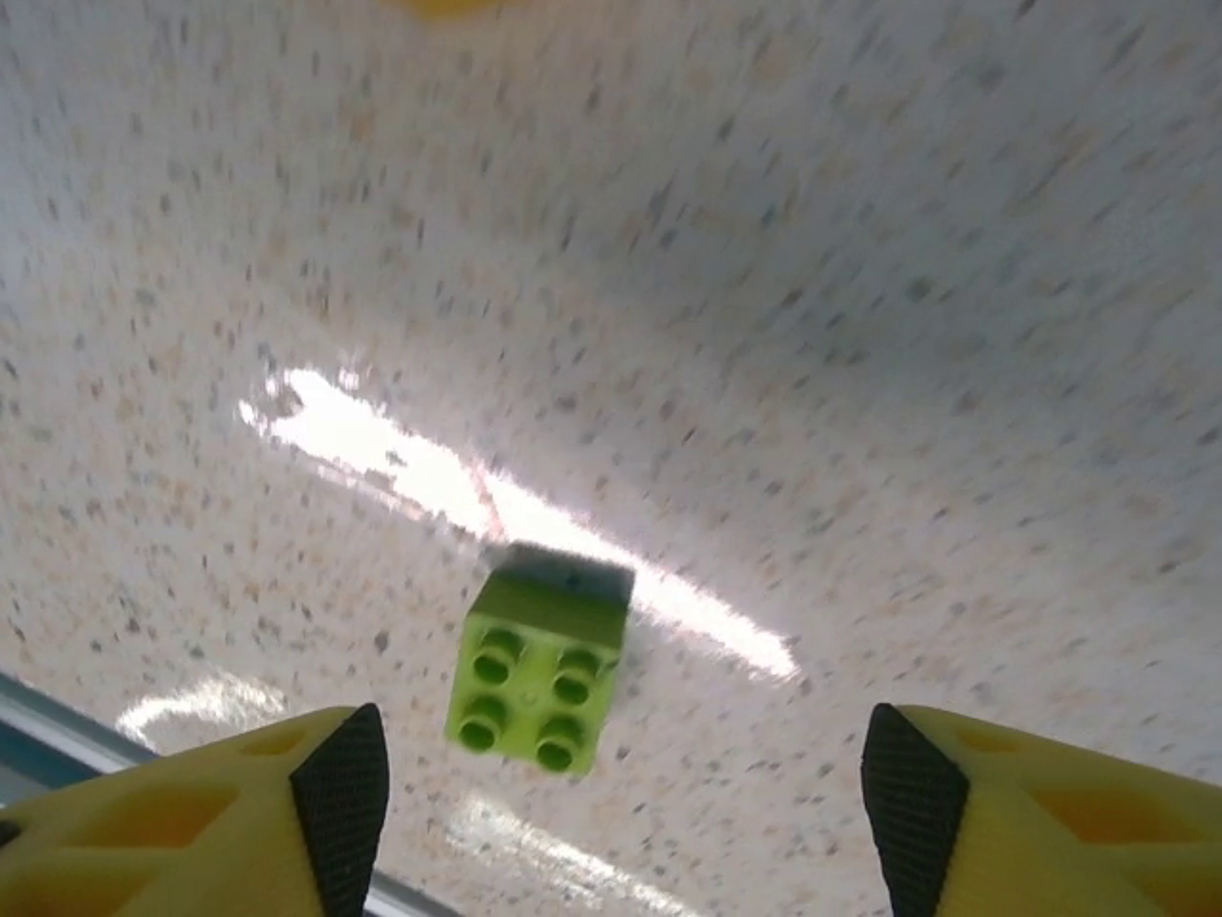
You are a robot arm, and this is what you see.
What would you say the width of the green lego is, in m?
Approx. 0.031 metres.
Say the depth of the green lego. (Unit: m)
Approx. 0.148 metres.
